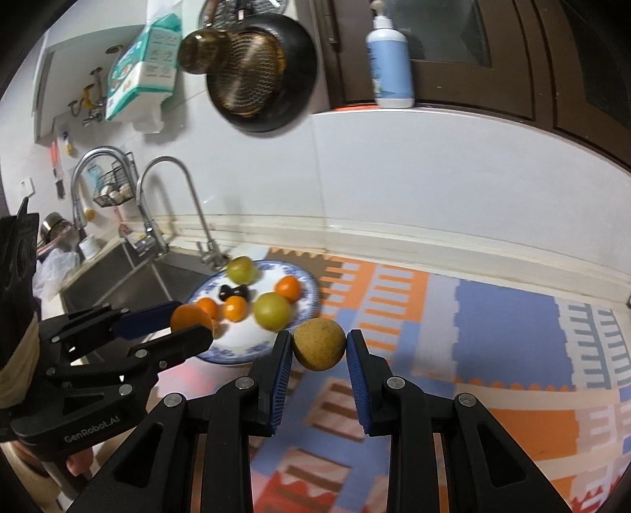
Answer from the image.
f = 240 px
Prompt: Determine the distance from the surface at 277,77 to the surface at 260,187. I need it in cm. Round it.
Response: 23cm.

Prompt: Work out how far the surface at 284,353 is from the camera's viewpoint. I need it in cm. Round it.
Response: 10cm.

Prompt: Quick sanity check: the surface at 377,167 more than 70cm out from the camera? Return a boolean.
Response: False

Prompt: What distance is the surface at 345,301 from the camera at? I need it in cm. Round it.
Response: 34cm.

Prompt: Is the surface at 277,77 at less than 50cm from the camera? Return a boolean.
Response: True

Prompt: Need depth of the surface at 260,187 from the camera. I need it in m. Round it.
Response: 0.45m.

